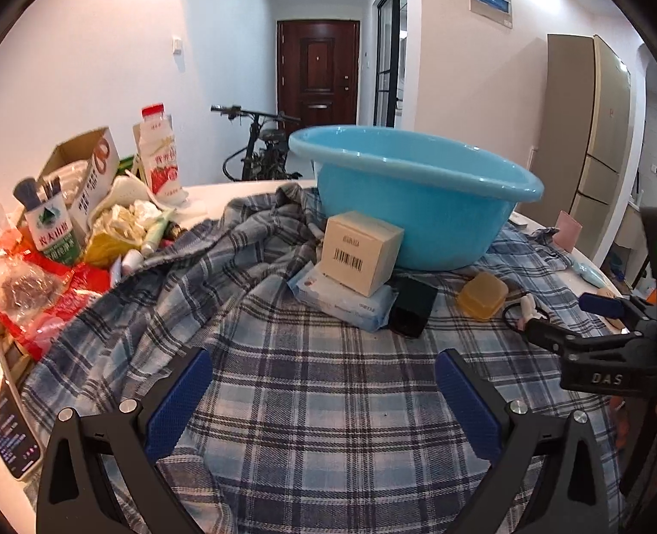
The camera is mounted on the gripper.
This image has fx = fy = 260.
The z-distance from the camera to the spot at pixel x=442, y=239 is 0.218 meters.
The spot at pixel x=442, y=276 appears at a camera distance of 0.263 meters.
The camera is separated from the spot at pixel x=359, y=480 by 0.114 meters.
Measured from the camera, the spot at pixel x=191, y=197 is 0.441 meters away.
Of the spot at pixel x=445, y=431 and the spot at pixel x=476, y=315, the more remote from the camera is the spot at pixel x=476, y=315.
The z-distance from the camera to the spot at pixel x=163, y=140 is 0.328 meters.
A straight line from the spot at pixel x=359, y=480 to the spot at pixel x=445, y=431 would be 0.065 meters long.
